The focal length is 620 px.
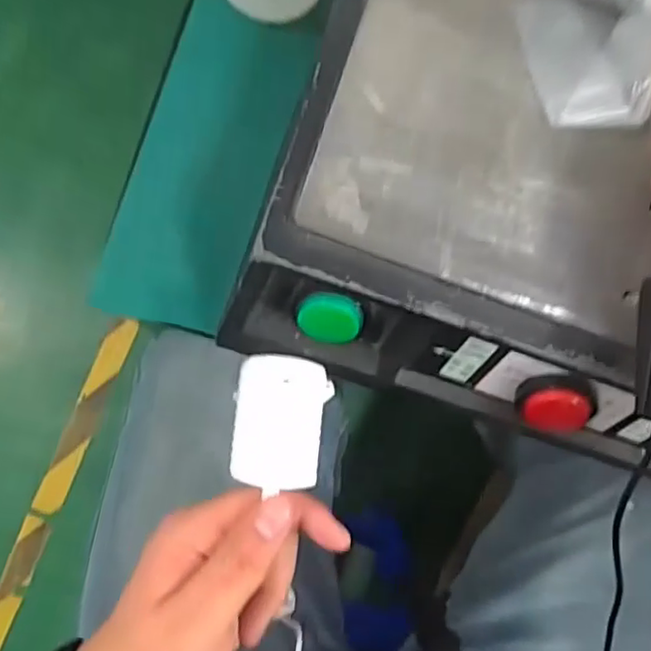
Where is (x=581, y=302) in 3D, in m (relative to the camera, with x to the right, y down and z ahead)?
(0.133, -0.012, 0.321)

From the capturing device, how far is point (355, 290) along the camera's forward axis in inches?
12.16

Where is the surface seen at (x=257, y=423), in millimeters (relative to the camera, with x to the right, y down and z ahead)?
(-32, 47, 300)

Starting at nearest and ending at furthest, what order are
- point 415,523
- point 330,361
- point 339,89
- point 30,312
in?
point 339,89
point 330,361
point 415,523
point 30,312

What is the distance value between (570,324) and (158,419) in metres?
0.273

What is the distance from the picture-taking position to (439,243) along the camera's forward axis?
0.308 metres

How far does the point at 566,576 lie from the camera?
50.3 cm

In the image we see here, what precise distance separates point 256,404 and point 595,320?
0.585 feet

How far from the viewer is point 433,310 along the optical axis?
1.033 feet

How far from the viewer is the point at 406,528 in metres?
0.946

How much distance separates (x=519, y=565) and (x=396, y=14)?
446 mm

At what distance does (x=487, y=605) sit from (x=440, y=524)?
0.392 m

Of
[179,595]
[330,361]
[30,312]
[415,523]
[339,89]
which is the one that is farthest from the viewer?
[30,312]

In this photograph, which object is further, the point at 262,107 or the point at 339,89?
the point at 262,107

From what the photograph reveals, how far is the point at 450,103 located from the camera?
0.312m

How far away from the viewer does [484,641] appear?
0.503m

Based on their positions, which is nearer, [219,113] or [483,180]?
[483,180]

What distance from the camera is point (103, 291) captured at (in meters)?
0.362

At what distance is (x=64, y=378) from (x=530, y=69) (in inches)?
46.79

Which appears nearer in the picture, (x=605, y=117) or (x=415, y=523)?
(x=605, y=117)

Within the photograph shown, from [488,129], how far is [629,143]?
76 mm

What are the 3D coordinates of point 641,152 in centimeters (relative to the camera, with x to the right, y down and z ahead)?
(16.5, -9.0, 32.4)

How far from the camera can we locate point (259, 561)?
27.7 centimetres
